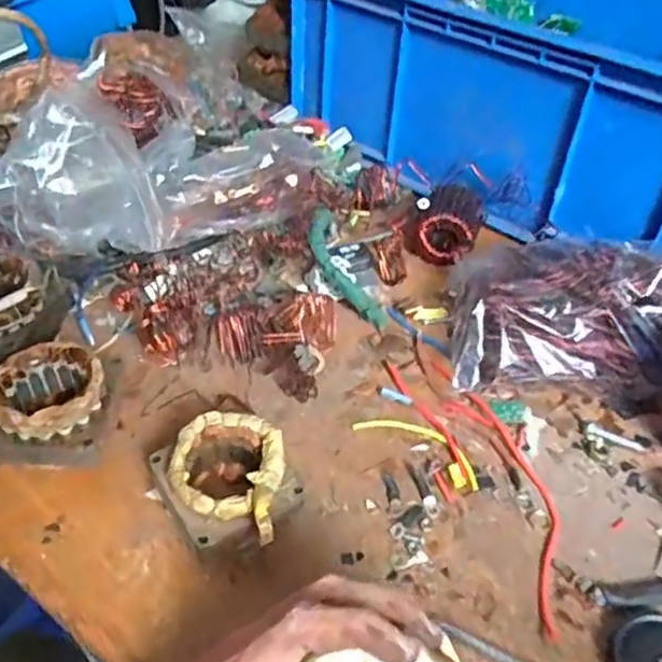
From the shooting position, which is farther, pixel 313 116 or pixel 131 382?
pixel 313 116

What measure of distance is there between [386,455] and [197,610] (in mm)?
160

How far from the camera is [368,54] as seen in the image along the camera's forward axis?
2.256 ft

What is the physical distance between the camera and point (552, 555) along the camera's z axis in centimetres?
42.8

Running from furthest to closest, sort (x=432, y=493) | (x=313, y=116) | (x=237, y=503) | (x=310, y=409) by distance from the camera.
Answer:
(x=313, y=116)
(x=310, y=409)
(x=432, y=493)
(x=237, y=503)

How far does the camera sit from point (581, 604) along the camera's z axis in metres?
0.403

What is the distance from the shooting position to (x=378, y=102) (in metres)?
0.706

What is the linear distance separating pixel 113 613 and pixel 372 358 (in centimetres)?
26.0

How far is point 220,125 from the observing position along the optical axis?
78.2 centimetres

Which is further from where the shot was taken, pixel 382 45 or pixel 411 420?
pixel 382 45

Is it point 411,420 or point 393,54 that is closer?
point 411,420

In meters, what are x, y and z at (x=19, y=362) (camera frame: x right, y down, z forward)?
(-0.208, 0.021, 0.455)

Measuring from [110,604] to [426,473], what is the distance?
21.4 cm

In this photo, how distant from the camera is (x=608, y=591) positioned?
406mm

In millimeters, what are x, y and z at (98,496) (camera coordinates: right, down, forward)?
(-151, 108, 445)

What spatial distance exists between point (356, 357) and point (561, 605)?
22.8 centimetres

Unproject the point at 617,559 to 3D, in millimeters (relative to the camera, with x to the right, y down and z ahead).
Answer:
(174, 139, 425)

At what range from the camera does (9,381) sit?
45.2 cm

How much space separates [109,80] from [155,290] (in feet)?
0.862

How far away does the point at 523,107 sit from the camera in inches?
23.41

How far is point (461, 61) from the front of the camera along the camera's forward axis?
617mm

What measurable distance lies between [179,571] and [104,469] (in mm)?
93

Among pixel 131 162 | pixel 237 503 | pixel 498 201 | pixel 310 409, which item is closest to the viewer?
pixel 237 503
